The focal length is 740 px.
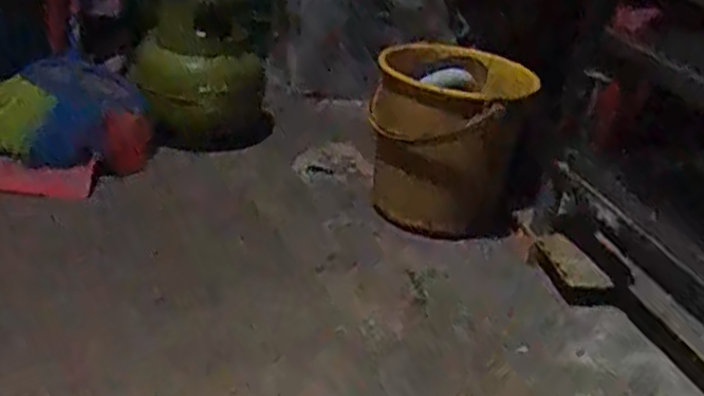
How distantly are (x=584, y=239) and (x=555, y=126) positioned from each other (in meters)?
0.196

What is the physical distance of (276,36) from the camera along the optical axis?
166.1 centimetres

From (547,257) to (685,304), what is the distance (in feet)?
0.677

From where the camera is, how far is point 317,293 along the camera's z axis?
45.61 inches

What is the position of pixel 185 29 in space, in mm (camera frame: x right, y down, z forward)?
(-288, -292, 1275)

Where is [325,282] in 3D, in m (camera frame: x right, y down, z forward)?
(-0.042, 0.132, 1.154)

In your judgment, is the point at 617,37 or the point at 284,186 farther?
the point at 284,186

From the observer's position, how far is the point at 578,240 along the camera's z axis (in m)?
1.197

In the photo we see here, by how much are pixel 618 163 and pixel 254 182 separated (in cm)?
60.5

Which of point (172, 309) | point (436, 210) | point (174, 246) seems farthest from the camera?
point (174, 246)

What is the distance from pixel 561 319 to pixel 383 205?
1.131ft

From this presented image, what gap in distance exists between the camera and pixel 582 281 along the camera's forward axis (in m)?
1.097

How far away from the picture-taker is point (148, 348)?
1.041 metres

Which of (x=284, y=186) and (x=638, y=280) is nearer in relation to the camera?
(x=638, y=280)

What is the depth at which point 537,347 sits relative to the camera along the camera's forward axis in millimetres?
1008

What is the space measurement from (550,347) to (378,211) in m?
0.371

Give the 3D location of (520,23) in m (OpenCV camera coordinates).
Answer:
(0.290, -0.299, 1.267)

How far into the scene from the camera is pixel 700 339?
103.7cm

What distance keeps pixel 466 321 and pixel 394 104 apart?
14.18 inches

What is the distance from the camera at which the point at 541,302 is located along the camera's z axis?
1080 millimetres

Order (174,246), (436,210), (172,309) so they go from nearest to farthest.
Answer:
1. (172,309)
2. (436,210)
3. (174,246)

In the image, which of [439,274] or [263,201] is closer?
[439,274]

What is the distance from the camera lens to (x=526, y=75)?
1285 millimetres
